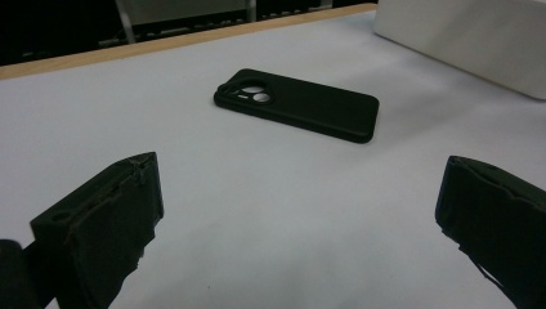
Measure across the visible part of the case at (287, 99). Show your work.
Physical size ≈ 16.0 cm
Endpoints: (222, 83), (374, 122)
Size in pixels = √((374 - 222)² + (122 - 83)²) = 157 px
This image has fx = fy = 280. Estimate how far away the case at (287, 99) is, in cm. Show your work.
Depth = focal length × physical size / size in pixels = 280 × 16.0 / 157 = 28.5 cm
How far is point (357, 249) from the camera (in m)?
0.18
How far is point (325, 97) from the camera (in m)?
0.29
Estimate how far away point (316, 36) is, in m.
0.45
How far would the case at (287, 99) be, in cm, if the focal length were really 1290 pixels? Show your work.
Depth = focal length × physical size / size in pixels = 1290 × 16.0 / 157 = 131.5 cm
